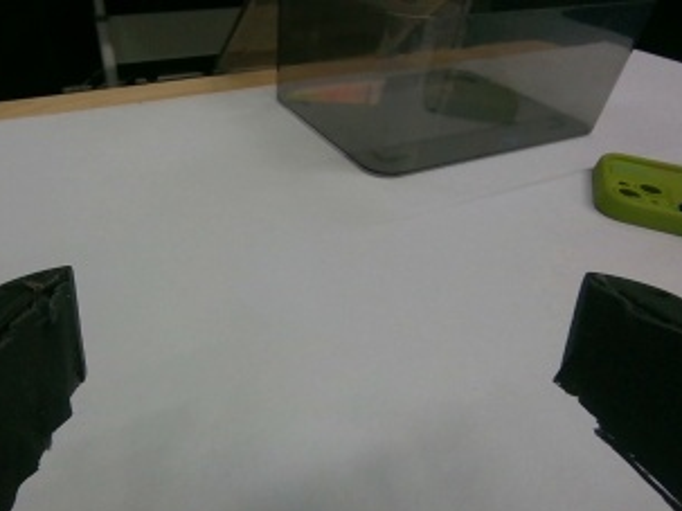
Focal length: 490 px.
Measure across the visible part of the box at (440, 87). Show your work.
True size ≈ 25.6 cm
Opposite edges: (277, 87), (613, 87)
Apparent size = 613 − 277 = 336 px
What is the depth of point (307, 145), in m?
0.356
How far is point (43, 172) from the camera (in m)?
0.311
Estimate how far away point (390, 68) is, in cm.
28.2
